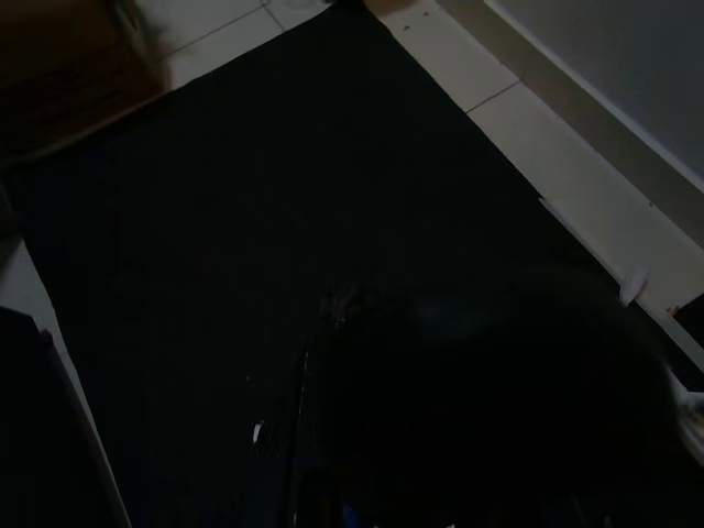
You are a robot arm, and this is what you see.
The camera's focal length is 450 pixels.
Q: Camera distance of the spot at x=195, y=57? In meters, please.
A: 1.010 meters
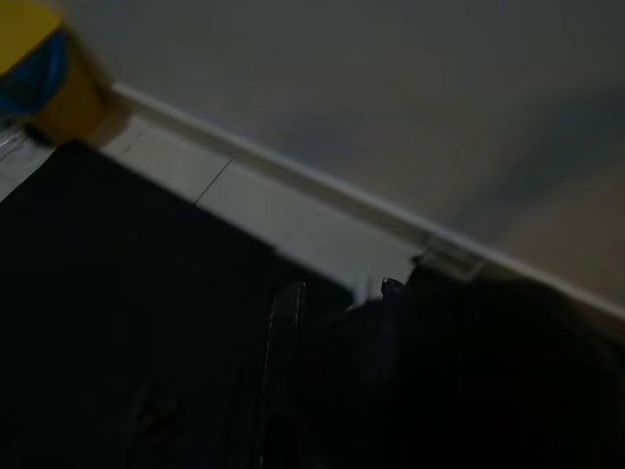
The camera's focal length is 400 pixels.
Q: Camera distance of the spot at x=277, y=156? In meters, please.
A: 0.901 meters
